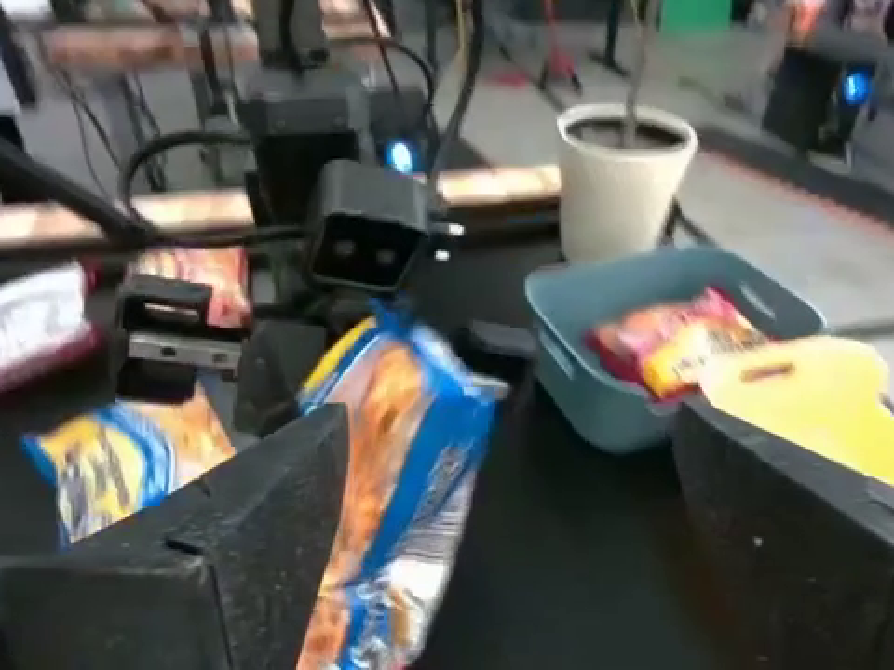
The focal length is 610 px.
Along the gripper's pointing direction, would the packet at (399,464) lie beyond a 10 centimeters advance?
No
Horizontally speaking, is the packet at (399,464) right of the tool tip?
No
